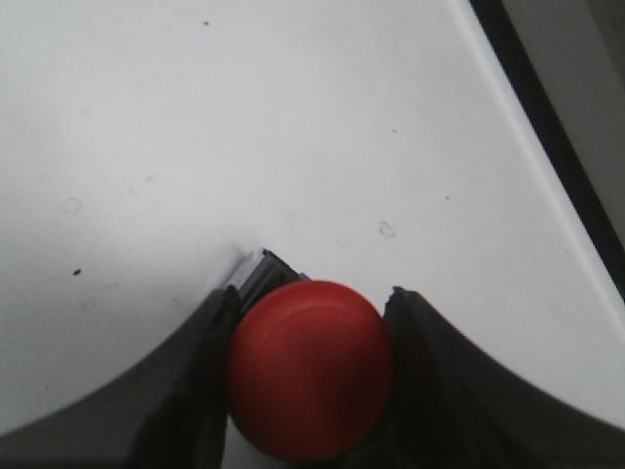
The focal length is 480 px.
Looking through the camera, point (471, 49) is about 0.251 metres away.
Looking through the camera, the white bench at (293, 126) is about 0.198 metres away.
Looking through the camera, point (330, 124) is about 0.207 metres away.
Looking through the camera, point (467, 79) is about 0.248 metres away.
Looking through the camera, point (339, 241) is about 0.205 metres away.
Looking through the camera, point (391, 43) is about 0.226 metres away.
